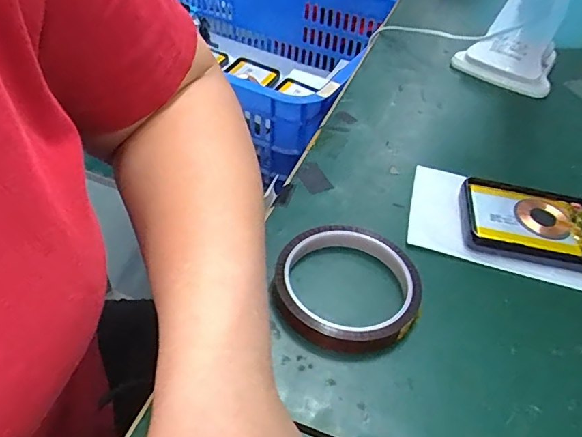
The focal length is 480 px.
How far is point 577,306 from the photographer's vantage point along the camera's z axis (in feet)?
1.058

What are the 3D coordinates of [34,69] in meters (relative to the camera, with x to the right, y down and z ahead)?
(-0.099, -0.058, 0.186)

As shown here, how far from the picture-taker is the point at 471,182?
387 mm

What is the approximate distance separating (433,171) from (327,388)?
0.226m

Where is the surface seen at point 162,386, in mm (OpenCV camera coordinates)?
(-52, 69, 196)

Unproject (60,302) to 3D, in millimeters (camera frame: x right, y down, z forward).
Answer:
(-95, 35, 198)

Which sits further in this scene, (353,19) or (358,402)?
(353,19)

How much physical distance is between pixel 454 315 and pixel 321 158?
17.6cm

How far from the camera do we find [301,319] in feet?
0.921

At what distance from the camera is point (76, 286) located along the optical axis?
20.5cm

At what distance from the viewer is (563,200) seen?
1.244 ft

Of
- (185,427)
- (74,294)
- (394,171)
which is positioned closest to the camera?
(185,427)

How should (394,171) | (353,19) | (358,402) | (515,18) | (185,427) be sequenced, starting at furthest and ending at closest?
(353,19)
(515,18)
(394,171)
(358,402)
(185,427)

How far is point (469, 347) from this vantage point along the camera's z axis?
0.294m

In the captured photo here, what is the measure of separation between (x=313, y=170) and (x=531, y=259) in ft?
0.595

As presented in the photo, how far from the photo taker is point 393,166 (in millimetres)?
415

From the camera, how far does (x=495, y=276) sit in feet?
1.111

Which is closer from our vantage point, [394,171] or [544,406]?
[544,406]

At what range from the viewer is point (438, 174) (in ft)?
1.347

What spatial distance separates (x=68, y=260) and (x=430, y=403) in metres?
0.202

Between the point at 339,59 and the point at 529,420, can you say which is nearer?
the point at 529,420

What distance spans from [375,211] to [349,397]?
155mm

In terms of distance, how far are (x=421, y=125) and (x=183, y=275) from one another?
326 mm
